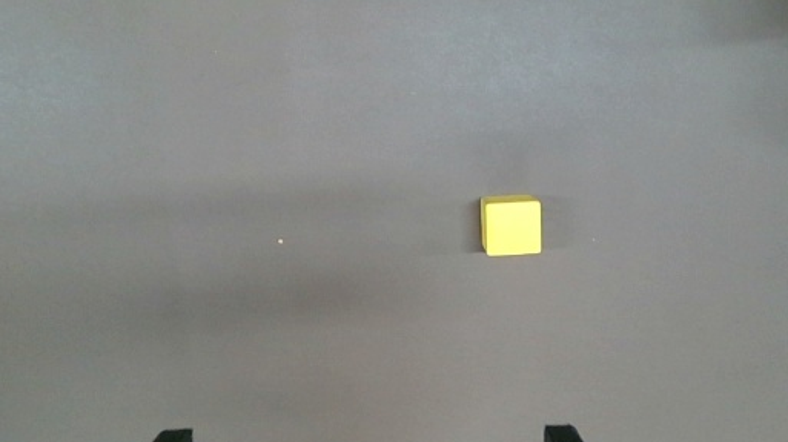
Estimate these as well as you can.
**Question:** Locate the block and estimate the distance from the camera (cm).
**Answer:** [512, 226], 53.8 centimeters

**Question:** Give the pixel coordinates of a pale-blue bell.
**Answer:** I can't answer that: there isn't a pale-blue bell in the photo.

